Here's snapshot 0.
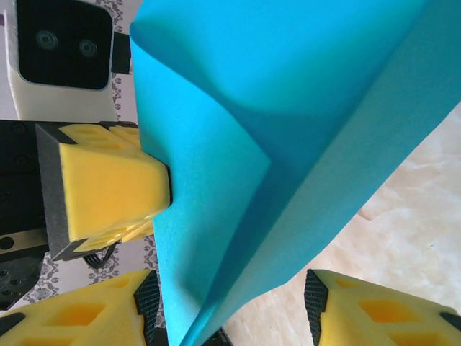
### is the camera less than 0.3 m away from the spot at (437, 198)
Yep.

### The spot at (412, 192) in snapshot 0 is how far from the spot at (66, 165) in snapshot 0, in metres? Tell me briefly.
Approximately 0.194 m.

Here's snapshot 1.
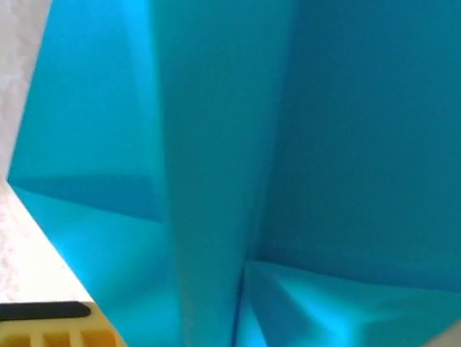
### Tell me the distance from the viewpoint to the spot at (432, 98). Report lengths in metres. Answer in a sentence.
It's about 0.077 m away.

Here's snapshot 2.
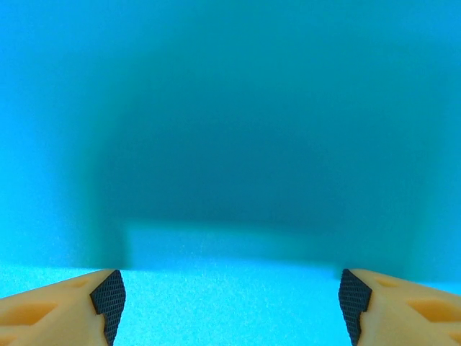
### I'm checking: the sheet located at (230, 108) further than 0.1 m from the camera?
Nope.

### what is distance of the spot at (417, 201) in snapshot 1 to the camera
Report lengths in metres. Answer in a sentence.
Its depth is about 0.081 m.

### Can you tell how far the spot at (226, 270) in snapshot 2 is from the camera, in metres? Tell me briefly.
Depth: 0.100 m.

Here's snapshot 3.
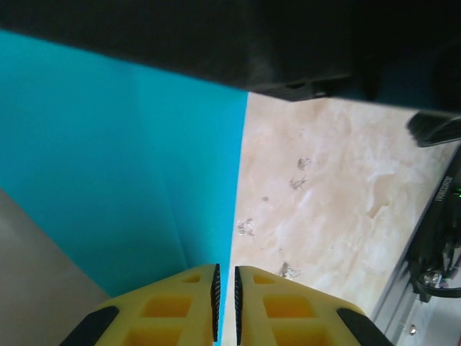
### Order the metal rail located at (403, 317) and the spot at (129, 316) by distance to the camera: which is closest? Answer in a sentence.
The spot at (129, 316) is closer.

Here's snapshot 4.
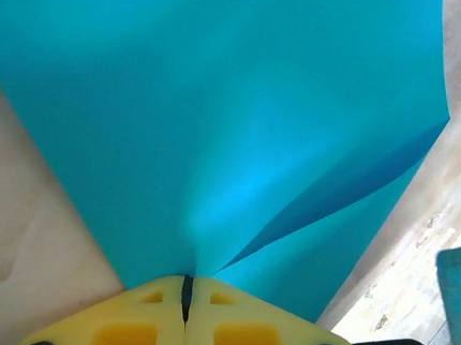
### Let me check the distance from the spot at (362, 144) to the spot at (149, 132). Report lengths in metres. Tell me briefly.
Somewhere around 0.073 m.

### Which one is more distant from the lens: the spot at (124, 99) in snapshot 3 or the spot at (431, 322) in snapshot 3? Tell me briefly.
the spot at (431, 322) in snapshot 3

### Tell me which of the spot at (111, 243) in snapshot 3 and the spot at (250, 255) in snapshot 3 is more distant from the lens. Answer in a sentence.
My answer is the spot at (250, 255) in snapshot 3.

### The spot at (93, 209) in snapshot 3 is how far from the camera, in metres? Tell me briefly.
About 0.076 m from the camera.

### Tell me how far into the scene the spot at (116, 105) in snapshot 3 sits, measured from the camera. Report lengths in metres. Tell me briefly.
Approximately 0.074 m.

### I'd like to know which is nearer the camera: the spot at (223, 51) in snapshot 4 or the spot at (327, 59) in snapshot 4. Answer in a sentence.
That would be the spot at (223, 51) in snapshot 4.

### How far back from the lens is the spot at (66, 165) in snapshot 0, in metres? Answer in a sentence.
The depth is 0.091 m.

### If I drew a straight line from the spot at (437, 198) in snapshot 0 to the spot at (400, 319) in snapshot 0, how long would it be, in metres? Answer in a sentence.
They're about 0.133 m apart.

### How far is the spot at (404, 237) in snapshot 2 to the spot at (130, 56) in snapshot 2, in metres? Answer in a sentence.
It's about 0.102 m.

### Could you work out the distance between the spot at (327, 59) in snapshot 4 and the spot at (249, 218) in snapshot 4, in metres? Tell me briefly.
Close to 0.040 m.

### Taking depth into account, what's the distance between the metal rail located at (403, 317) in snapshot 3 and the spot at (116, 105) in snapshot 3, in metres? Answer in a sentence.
I'd say 0.302 m.

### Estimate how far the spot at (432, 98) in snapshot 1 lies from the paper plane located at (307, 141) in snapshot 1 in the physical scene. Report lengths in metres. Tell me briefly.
About 0.028 m apart.

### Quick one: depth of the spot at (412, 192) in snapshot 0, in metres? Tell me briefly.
Roughly 0.181 m.

